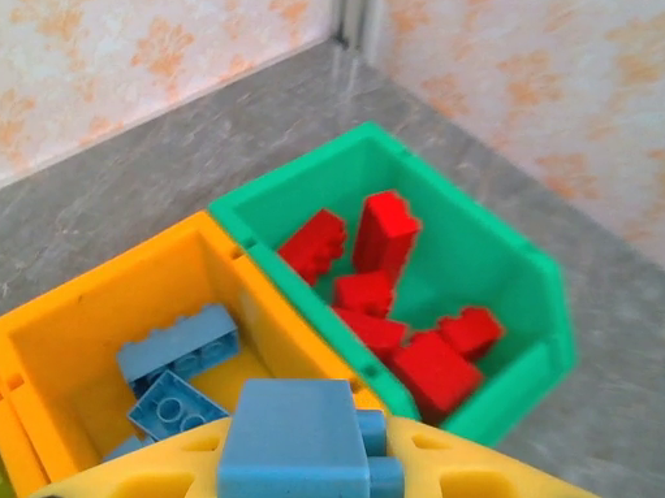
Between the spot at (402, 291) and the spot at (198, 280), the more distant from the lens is the spot at (402, 291).
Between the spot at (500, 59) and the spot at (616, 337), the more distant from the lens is the spot at (500, 59).
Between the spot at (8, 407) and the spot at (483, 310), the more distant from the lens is the spot at (483, 310).
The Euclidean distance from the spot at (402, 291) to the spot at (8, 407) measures 22.9 cm.
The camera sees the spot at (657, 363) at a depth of 32.9 cm.
